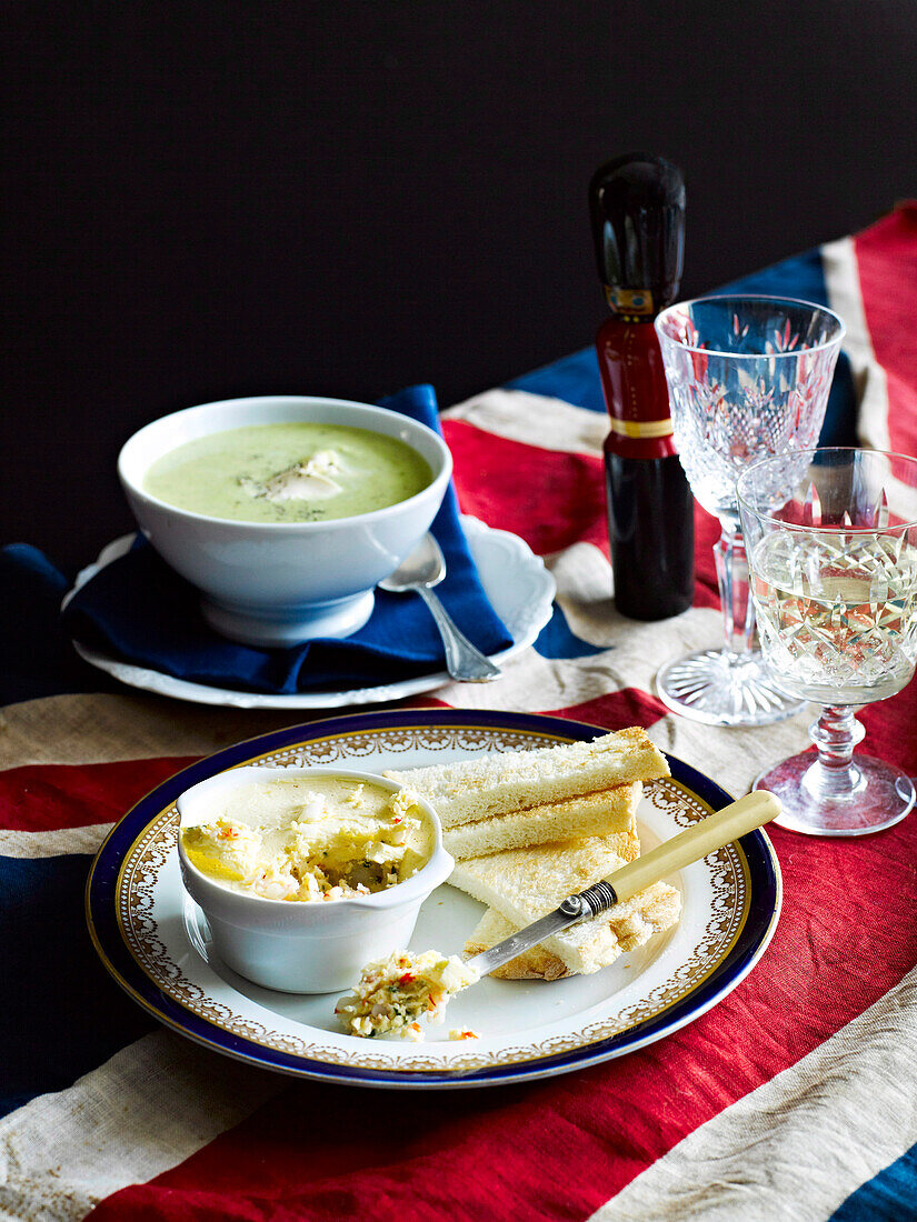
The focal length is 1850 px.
The distance between the lens and the white soup bowl near x=281, y=553 is 82.2 cm.
A string stretched from the white soup bowl near x=281, y=553 to the red soldier-shaped bottle near x=640, y=386 would measure 18.7 cm.
As far as I can tell, the red soldier-shaped bottle near x=640, y=386 is 86.5 cm from the camera.
The vector from the crystal wine glass near x=721, y=436 to the decorative dinner plate near x=492, y=1007 has a length of 29.8 cm.
Between the crystal wine glass near x=721, y=436 and the decorative dinner plate near x=492, y=1007, the more distant from the lens is the crystal wine glass.
In camera coordinates, the knife near x=637, y=875 has a depth of 66.9 cm.
Measured point to point, the knife near x=637, y=875 and point x=361, y=667 are 21.4 cm apart.
